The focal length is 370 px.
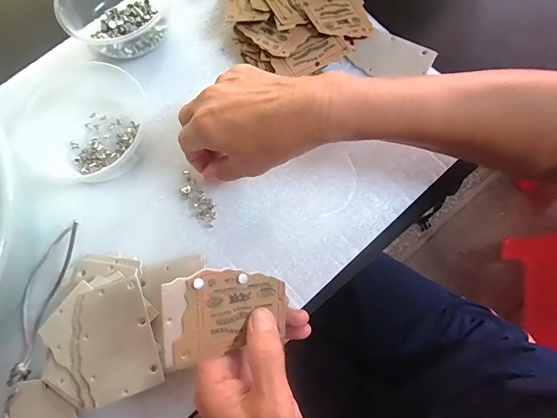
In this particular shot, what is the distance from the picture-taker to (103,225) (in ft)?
1.08

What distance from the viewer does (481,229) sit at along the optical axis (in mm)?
1081

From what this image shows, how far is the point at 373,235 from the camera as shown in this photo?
0.32m

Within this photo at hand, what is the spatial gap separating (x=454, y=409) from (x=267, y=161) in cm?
29.7

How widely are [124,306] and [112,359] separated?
40 millimetres

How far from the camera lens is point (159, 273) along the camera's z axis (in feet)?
1.02

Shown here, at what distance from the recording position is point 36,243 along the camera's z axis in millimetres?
326

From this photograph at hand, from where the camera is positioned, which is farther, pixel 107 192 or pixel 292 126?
pixel 107 192

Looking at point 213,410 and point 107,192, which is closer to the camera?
point 213,410

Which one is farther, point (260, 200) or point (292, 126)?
point (260, 200)

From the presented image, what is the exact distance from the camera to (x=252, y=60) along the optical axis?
36.3cm

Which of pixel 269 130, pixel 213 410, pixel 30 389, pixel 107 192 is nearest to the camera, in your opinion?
pixel 213 410

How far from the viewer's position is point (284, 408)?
0.713ft

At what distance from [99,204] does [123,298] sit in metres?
0.10

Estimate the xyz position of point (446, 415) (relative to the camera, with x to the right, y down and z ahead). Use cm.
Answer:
(16.0, 19.7, 34.9)

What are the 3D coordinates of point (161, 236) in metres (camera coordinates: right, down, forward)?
(-0.106, 0.024, 0.330)

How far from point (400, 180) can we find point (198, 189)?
0.610 feet

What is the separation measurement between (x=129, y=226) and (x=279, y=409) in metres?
0.21

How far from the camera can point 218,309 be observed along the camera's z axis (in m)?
0.24

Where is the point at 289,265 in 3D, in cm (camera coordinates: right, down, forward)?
(0.9, 4.9, 31.8)

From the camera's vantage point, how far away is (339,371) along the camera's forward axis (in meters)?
0.40

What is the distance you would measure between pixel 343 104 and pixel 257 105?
0.191 feet

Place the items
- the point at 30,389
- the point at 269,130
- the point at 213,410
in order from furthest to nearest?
1. the point at 30,389
2. the point at 269,130
3. the point at 213,410
